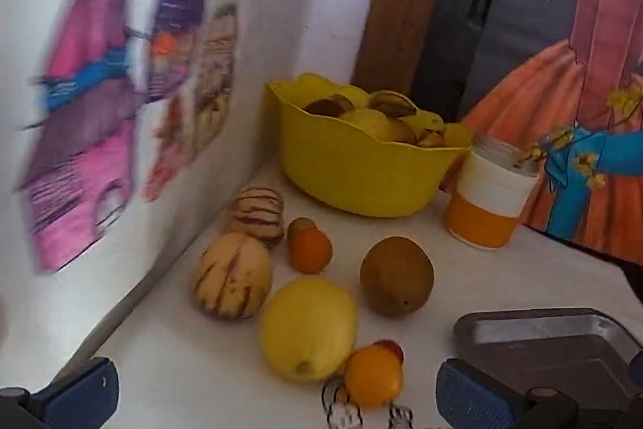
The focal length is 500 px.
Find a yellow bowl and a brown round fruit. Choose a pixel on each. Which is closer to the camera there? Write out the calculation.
Yellow bowl: pixel (364, 166), depth ~ 43.2 cm
Brown round fruit: pixel (396, 276), depth ~ 33.6 cm
Compare the depths: 33.6 < 43.2
Closer to the camera: brown round fruit
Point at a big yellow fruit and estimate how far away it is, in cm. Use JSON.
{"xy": [307, 331], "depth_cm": 25.9}
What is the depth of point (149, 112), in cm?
22.4
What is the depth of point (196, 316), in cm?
30.4
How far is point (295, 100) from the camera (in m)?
0.525
